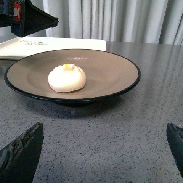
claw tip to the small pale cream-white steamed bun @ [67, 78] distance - 132 millimetres
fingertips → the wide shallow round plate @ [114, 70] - 207 millimetres
